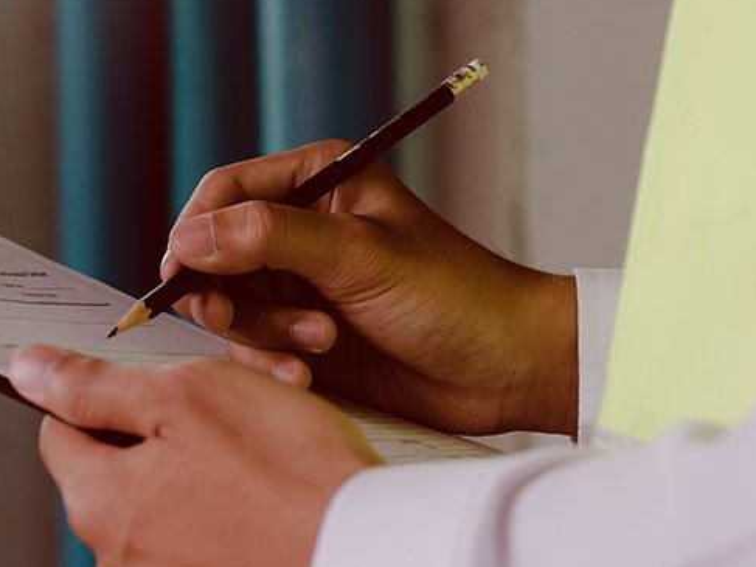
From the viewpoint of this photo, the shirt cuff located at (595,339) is 33 inches away.
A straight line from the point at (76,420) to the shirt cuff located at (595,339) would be 11 inches long.
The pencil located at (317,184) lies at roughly 33 inches from the camera.
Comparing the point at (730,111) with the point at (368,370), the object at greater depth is the point at (368,370).
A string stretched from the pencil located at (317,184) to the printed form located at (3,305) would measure 7 inches.
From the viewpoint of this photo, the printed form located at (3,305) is 28 inches away.
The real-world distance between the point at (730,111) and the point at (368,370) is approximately 13 inches.
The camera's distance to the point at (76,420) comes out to 24 inches.
